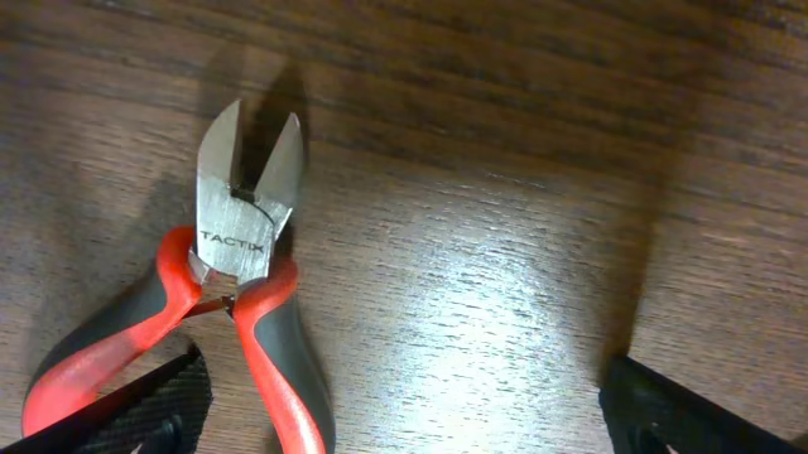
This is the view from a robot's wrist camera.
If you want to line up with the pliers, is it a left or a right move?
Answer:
left
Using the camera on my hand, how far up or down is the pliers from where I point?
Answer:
4.0 cm up
